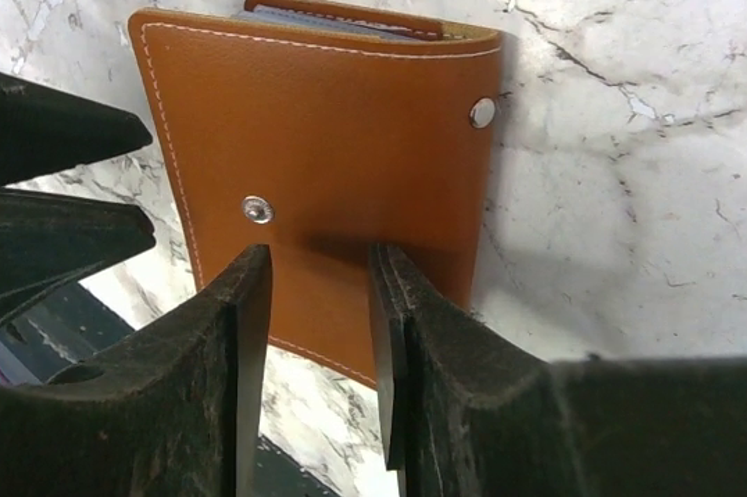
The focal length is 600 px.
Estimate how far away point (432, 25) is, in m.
0.132
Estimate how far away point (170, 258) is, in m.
0.246
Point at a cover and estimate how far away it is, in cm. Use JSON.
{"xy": [339, 149], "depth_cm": 13.5}
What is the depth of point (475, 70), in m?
0.120
